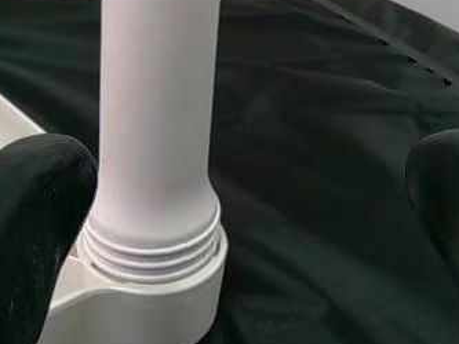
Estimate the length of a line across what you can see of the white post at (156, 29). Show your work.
True size ≈ 3.6 cm
Opposite edges: (102, 27), (215, 33)
Size in pixels = √((215 − 102)² + (33 − 27)²) = 113 px
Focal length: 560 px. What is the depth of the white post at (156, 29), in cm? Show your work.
Depth = focal length × true size ÷ size in pixels = 560 × 3.6 ÷ 113 = 17.8 cm
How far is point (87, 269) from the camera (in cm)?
19.3
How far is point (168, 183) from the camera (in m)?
0.181
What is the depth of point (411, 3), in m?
0.748
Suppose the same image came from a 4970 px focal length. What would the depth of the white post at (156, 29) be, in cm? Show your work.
Depth = focal length × true size ÷ size in pixels = 4970 × 3.6 ÷ 113 = 158.3 cm
